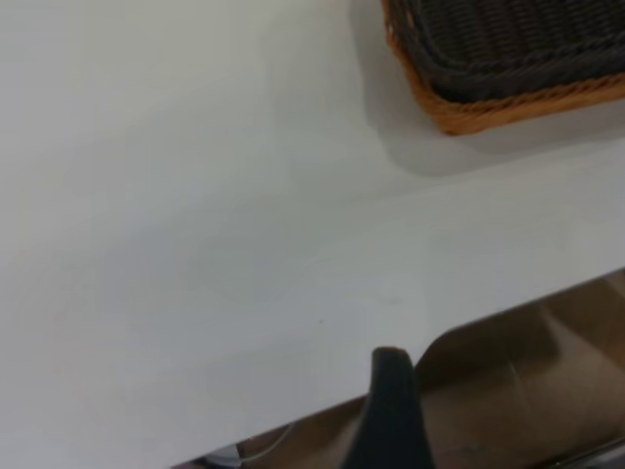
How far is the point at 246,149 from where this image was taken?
0.534m

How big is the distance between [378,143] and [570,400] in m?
0.817

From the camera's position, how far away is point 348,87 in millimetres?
552

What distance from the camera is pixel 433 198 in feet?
1.681

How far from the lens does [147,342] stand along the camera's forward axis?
1.567 feet

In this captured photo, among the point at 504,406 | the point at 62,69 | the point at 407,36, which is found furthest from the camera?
the point at 504,406

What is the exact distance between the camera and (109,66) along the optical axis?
0.566 meters

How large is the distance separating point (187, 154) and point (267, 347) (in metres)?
0.189

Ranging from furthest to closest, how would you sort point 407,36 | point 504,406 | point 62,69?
point 504,406 → point 62,69 → point 407,36

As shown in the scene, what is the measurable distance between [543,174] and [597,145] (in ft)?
0.186

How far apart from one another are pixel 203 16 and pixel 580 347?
0.926 metres

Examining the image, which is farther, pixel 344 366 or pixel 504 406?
pixel 504 406

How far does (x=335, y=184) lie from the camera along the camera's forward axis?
20.46 inches

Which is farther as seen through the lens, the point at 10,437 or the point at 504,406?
the point at 504,406

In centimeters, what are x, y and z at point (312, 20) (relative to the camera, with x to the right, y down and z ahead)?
(-0.7, -21.3, 57.8)

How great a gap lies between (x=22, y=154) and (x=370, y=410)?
0.526 metres

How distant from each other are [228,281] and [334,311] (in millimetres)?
91

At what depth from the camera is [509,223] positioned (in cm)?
50.3

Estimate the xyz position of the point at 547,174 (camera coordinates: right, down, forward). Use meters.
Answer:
(0.196, -0.058, 0.518)

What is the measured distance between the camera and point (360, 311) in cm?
48.0

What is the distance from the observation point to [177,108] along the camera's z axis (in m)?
0.549

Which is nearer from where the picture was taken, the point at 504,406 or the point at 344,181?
the point at 344,181

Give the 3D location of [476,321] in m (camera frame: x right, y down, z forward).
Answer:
(0.125, 0.064, 0.478)
